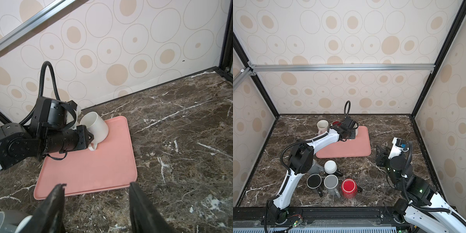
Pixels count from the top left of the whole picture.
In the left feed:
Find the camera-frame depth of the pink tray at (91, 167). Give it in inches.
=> Close to 17.6 inches.
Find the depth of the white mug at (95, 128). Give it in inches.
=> Close to 18.8 inches.
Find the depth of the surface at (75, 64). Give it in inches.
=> Close to 23.2 inches.
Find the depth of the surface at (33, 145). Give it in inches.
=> Close to 9.3 inches.
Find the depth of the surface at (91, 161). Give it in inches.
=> Close to 18.3 inches.
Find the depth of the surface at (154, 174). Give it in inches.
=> Close to 15.1 inches.
